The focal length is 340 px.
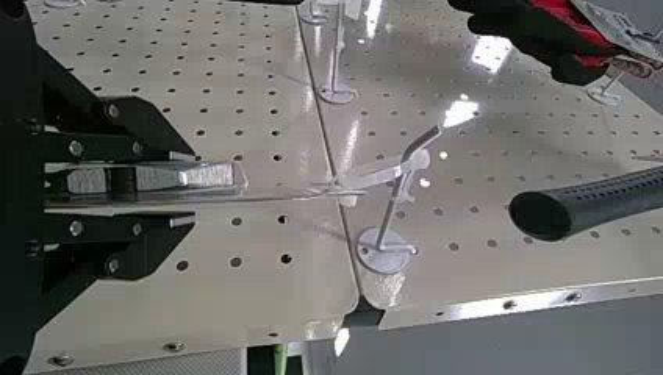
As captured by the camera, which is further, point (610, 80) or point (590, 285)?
point (610, 80)

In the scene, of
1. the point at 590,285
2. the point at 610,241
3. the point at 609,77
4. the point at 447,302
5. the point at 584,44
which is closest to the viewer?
the point at 447,302

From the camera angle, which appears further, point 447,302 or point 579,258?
point 579,258

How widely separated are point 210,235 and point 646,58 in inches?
15.86

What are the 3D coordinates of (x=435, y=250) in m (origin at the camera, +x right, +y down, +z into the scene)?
(0.066, 0.040, 0.219)

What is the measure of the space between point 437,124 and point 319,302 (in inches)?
8.13

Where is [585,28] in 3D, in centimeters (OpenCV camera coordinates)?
(21.0, -13.5, 27.9)

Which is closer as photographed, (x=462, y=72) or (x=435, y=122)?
(x=435, y=122)

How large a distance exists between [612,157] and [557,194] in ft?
0.907

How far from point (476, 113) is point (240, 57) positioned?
247 mm

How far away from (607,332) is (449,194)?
2.591 ft

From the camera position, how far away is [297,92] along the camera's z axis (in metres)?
0.318

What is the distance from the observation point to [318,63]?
0.362 meters

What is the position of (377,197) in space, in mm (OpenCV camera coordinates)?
(32, 6, 243)

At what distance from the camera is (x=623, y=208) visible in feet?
0.396

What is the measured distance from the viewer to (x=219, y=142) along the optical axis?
10.16 inches

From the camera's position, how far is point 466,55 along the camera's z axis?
42.5 cm

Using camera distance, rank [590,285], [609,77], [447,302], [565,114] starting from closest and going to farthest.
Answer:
[447,302] → [590,285] → [565,114] → [609,77]

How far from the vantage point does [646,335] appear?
764mm

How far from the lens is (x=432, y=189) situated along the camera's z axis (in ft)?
0.837

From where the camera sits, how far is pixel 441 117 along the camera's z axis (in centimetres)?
32.2

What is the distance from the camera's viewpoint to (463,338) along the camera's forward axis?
27.40 inches

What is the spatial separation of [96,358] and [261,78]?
254 mm
